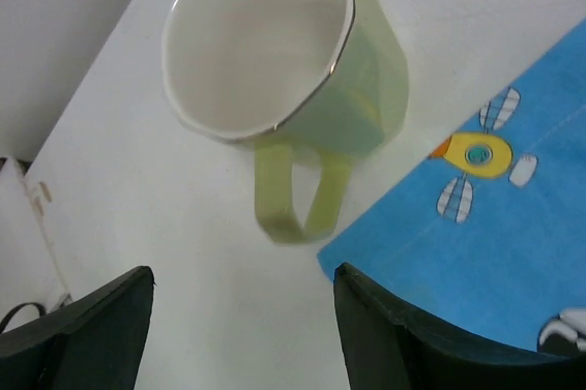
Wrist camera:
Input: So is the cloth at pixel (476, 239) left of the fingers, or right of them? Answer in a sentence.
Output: Horizontally, the cloth at pixel (476, 239) is offset from the gripper to the right.
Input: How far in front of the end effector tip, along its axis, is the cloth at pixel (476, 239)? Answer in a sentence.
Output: The cloth at pixel (476, 239) lies ahead of the gripper tips, along the gripper axis, by 38 mm.
